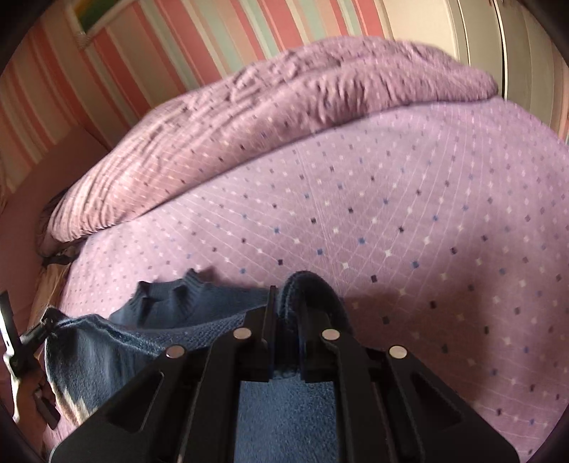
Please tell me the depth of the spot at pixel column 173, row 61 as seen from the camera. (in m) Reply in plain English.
The range from the camera to the spot at pixel column 173, row 61 is 0.890 m.

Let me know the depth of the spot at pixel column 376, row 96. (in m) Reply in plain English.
The distance between the lens and the spot at pixel column 376, row 96 is 0.394 m.

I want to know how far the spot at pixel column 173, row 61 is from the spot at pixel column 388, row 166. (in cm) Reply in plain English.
The Euclidean distance from the spot at pixel column 173, row 61 to the spot at pixel column 388, row 166 measures 138.7 cm.

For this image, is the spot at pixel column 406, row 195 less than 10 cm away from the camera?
No.

